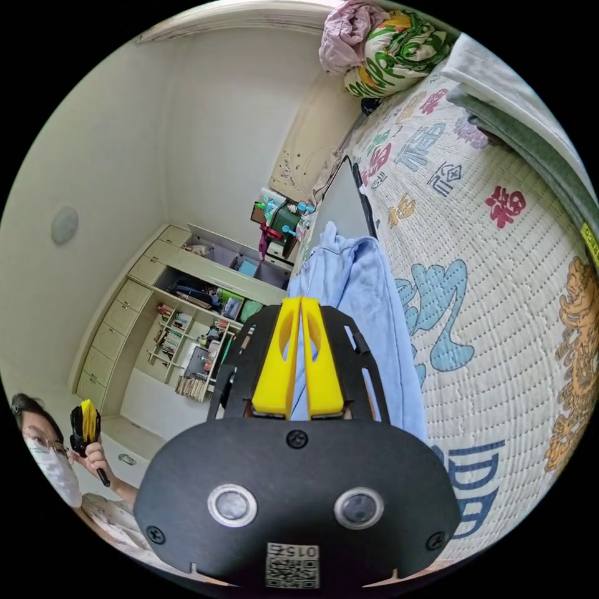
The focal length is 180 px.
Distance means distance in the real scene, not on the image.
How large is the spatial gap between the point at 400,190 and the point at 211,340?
4834mm

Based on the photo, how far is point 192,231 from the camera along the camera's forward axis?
4.58m

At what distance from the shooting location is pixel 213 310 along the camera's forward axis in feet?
14.88

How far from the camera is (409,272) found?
1.174ft

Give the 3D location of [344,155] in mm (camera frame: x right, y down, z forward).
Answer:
(628, -2142, 1942)

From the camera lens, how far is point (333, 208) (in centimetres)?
128.4

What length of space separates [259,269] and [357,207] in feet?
15.62

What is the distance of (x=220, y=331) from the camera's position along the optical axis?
4377 millimetres

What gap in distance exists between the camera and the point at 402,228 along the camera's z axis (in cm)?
42.2

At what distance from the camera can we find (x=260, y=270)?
5.28 metres

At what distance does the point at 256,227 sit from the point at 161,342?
4.00 meters

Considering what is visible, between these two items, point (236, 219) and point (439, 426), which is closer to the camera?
point (439, 426)

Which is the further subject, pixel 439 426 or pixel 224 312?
pixel 224 312

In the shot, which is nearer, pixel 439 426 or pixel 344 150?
pixel 439 426

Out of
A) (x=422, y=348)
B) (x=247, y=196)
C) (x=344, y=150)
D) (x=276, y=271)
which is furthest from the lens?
(x=276, y=271)

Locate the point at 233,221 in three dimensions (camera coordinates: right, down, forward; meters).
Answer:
(-1.751, -2.191, 4.127)

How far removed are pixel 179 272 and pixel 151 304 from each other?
1221 millimetres

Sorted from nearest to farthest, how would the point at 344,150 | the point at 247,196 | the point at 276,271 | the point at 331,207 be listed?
1. the point at 331,207
2. the point at 344,150
3. the point at 247,196
4. the point at 276,271

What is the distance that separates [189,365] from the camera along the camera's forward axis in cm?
372.8

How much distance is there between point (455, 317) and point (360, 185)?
3.083ft

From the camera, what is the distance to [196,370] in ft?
12.24

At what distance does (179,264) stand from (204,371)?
293.1 cm

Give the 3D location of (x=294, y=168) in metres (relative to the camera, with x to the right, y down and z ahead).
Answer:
(-0.116, -2.657, 2.834)
